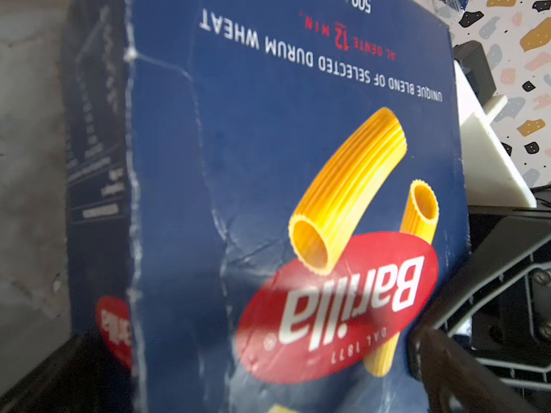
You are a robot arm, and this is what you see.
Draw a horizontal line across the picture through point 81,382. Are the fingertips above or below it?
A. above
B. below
A
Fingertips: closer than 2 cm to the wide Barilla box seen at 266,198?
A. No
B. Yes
A
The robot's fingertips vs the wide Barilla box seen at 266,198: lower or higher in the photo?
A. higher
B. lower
B
